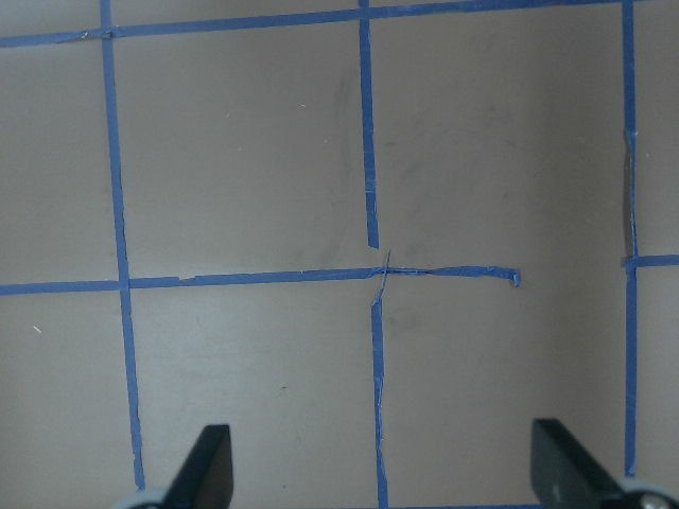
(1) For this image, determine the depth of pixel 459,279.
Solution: The depth is 0.462m.
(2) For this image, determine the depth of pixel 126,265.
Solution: The depth is 0.478m.
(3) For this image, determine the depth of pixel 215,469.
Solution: The depth is 0.128m.
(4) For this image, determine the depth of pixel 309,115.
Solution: The depth is 0.457m.
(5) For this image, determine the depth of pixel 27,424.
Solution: The depth is 0.498m.
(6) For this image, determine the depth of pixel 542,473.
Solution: The depth is 0.138m.
